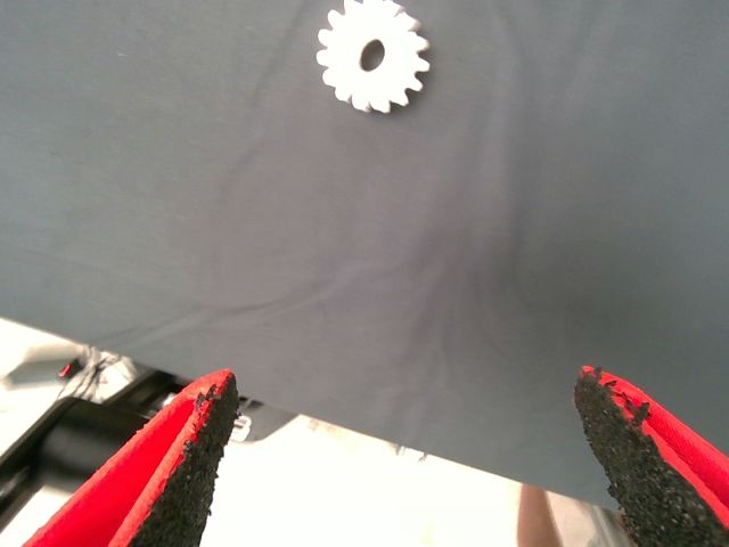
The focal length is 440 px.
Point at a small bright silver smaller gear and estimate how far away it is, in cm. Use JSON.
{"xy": [370, 22], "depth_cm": 22.4}
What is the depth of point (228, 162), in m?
0.268
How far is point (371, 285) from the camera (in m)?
0.295
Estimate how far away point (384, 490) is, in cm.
147.9
